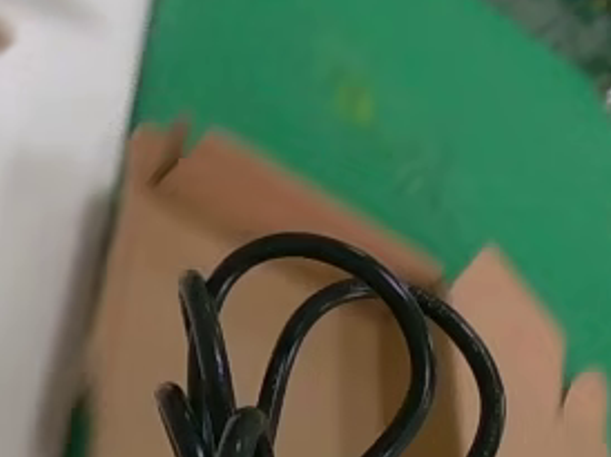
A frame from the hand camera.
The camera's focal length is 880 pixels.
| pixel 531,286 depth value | 70.8 cm |
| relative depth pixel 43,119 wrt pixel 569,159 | -43.3 cm |
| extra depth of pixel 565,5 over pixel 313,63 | 321.0 cm |
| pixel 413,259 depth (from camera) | 51.6 cm |
